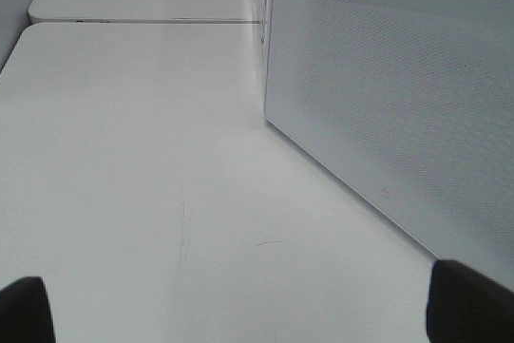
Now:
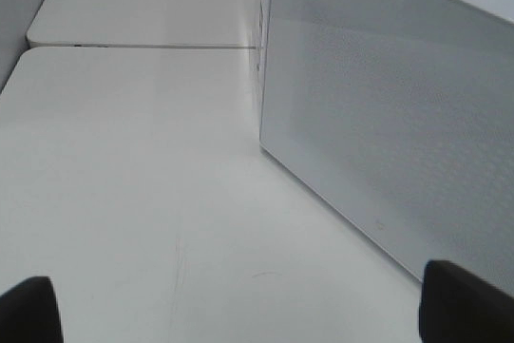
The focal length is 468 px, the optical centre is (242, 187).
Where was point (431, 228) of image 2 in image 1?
[439, 195]
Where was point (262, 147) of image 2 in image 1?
[267, 120]
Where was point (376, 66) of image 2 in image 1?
[384, 27]
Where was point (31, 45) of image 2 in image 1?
[33, 20]
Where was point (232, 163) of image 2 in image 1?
[236, 136]
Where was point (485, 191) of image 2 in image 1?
[496, 153]
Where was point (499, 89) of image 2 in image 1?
[511, 44]
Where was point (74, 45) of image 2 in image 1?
[76, 20]
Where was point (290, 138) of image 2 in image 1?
[295, 109]
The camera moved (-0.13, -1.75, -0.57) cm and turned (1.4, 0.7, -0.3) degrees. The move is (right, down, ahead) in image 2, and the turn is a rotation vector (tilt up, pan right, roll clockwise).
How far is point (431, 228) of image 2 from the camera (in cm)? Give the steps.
Same point in image 1: (439, 195)
Lens distortion: small
Corrected for the turn = (439, 195) rotated by (-1.4, -0.7, 0.3) degrees = (432, 207)
Shift in y = 207 - 228 = -21 px
Pixels from centre = 207 - 187 = 20 px
Depth = (focal length * move down - pixels from centre * move ahead) / shift = (468 * (-1.75) - 20 * (-0.57)) / (-21) = (-819 - (-11.4)) / (-21) = -807.6 / (-21) = 38.5 cm
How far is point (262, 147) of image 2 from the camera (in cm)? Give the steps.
Same point in image 1: (267, 120)
Lens distortion: small
Corrected for the turn = (267, 120) rotated by (-1.4, -0.7, 0.3) degrees = (262, 132)
Shift in y = 132 - 147 = -15 px
Pixels from centre = 132 - 187 = -55 px
Depth = (focal length * move down - pixels from centre * move ahead) / shift = (468 * (-1.75) - (-55) * (-0.57)) / (-15) = (-819 - 31.35) / (-15) = -850.35 / (-15) = 56.7 cm
